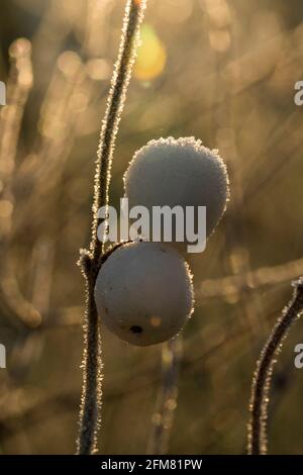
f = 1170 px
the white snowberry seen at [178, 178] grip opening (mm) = 12
